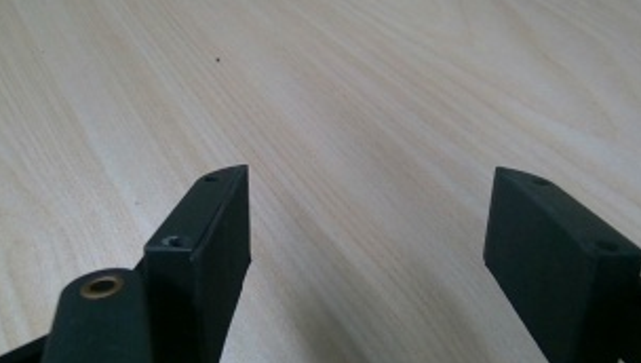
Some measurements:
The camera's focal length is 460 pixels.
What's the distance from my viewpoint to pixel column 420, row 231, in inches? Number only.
5.2
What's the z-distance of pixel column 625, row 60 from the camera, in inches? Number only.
5.9
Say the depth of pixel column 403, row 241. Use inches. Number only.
5.2
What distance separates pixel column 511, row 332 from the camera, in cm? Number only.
11.7
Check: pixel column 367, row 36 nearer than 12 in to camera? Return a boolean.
True
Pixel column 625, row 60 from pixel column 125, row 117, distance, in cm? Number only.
17.4
